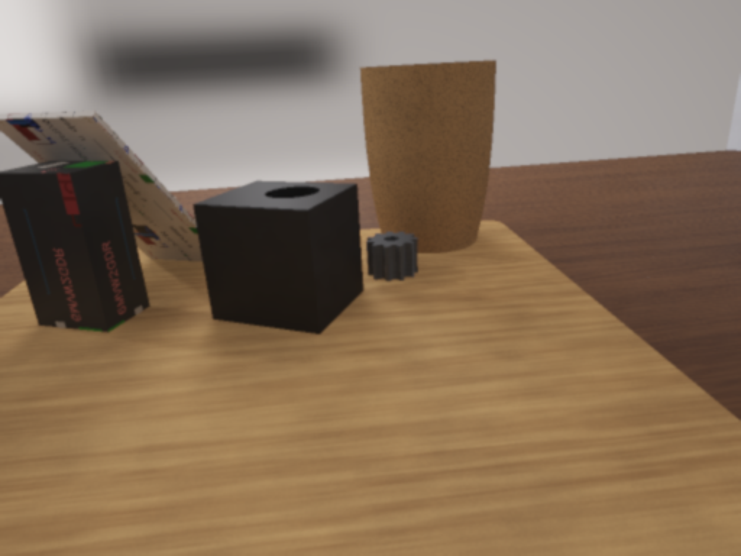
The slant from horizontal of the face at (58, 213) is 90°.
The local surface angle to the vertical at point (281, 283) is 0°.
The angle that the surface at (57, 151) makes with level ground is 49°.
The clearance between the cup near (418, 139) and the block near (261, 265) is 6 cm.
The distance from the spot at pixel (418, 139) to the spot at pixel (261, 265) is 14 cm.
